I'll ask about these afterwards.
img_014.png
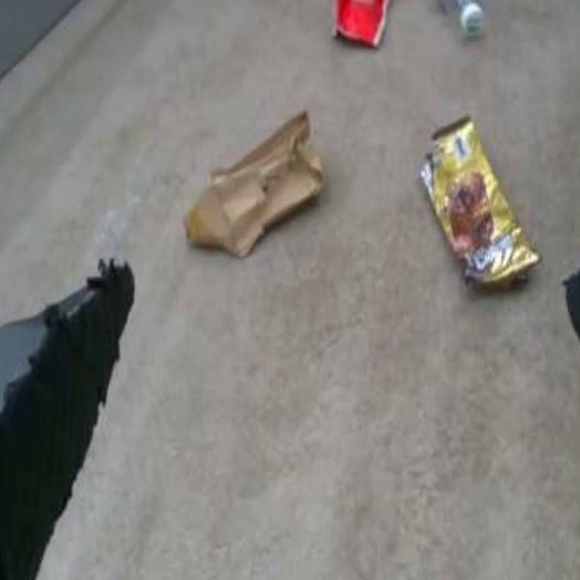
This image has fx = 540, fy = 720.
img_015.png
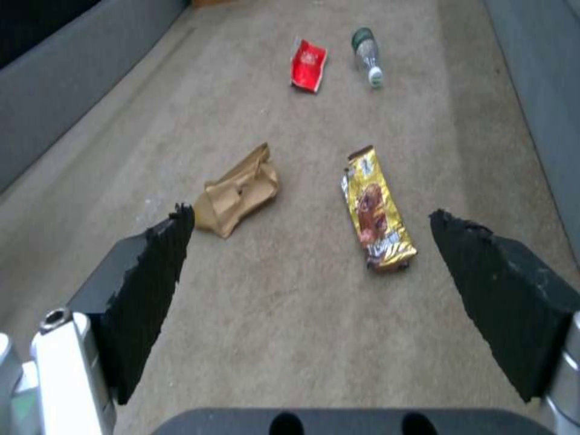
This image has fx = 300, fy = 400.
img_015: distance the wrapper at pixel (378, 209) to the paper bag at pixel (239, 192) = 249mm
